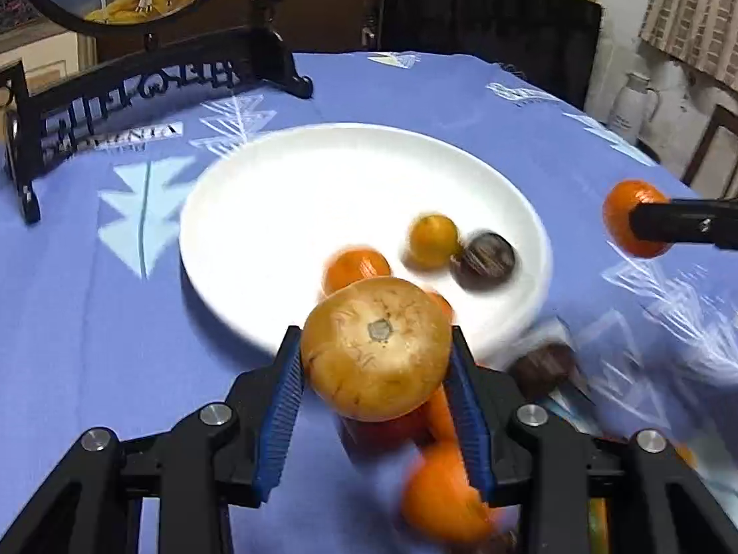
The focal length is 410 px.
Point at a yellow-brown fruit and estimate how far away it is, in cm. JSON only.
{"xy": [377, 350], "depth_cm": 9.9}
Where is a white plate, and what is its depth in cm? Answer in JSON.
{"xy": [278, 197], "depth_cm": 32.5}
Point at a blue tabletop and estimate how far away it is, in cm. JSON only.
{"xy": [46, 318], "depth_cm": 21.0}
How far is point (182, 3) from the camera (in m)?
0.378
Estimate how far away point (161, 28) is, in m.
0.374
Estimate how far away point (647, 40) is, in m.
1.211
